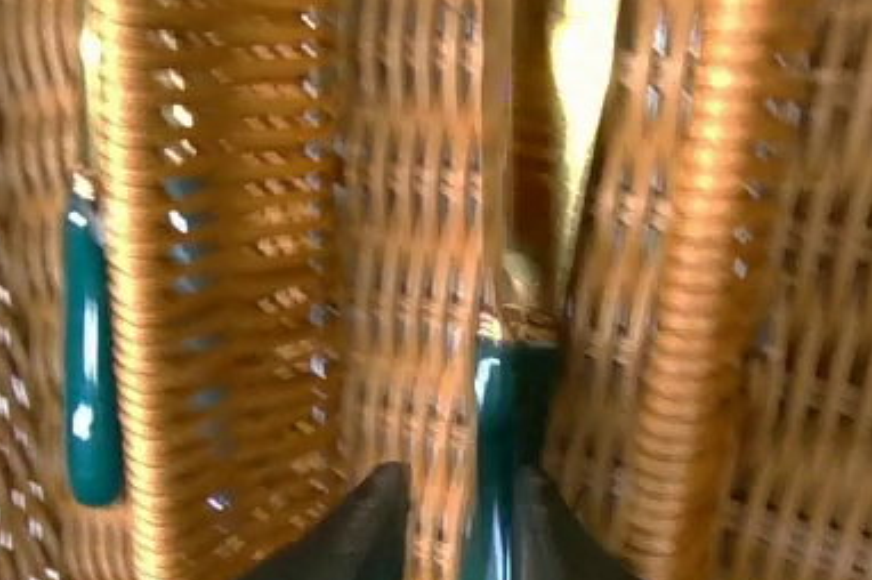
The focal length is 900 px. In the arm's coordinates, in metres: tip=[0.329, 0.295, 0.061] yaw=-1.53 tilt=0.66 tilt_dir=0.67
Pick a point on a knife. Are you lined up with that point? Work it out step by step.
Knife: pixel (489, 514)
Going straight down, the gripper lands at: (508, 441)
Error right in the image: about -0.004 m
Error up in the image: about -0.017 m
Image right, in the arm's axes = (cos(yaw), sin(yaw)) = (cos(-1.53), sin(-1.53)) = (0.041, -0.999)
Image up, in the arm's axes = (-sin(yaw), cos(yaw)) = (0.999, 0.041)
Move = error right * image right + error up * image up = -0.004 * (0.041, -0.999) + (-0.017) * (0.999, 0.041) = (-0.017, 0.003) m
Target = tip + move = (0.329, 0.295) + (-0.017, 0.003) = (0.312, 0.298) m
Length of the move = sqrt((-0.017)^2 + 0.003^2) = 0.017 m
Lined up (within 0.02 m)? 0.017 < 0.02, so yes
